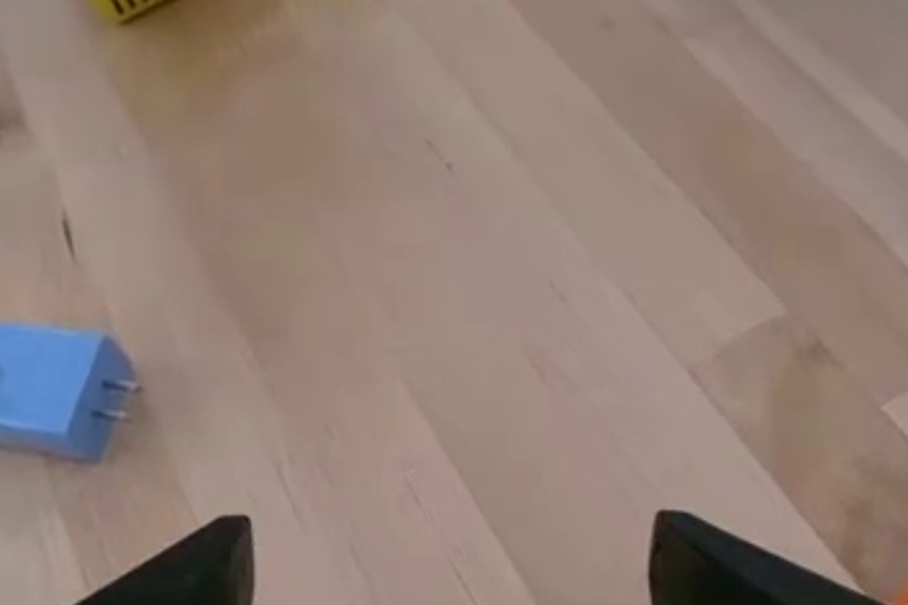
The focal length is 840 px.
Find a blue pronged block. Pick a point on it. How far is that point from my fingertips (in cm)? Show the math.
Where the fingertips would meet: at (462, 555), depth ≈ 10.9 cm
Blue pronged block: at (44, 378), depth ≈ 31.7 cm
Forward = object depth − fingertip depth = 31.7 − 10.9 = 20.8 cm
Right of the fingertips ≈ -13.9 cm
Down from the fingertips ≈ -3.2 cm
Total distance = √(forward² + right² + down²) = √(20.8² + (-13.9)² + (-3.2)²) = 25.2 cm
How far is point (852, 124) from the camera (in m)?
0.343
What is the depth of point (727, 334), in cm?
31.3
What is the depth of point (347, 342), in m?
0.336
